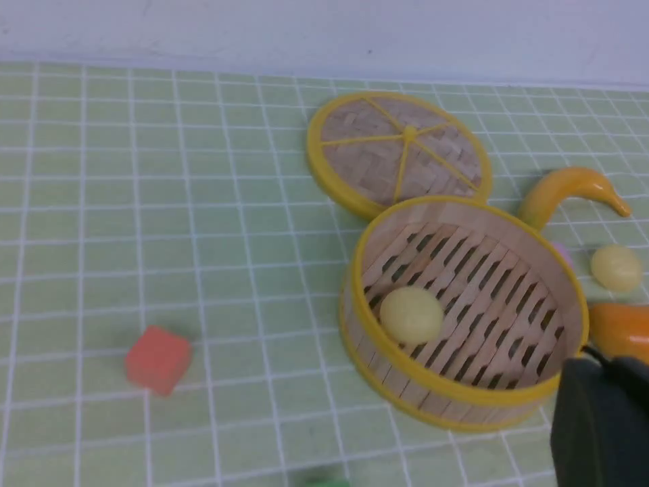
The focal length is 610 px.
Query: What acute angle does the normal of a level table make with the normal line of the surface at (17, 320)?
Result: Around 0 deg
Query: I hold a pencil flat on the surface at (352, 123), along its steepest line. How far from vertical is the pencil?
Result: Around 79 deg
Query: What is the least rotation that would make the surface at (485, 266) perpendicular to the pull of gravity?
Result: Around 1 deg
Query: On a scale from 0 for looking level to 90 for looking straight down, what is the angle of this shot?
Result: Around 49 deg
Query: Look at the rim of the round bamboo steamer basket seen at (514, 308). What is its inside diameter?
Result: Around 8 in
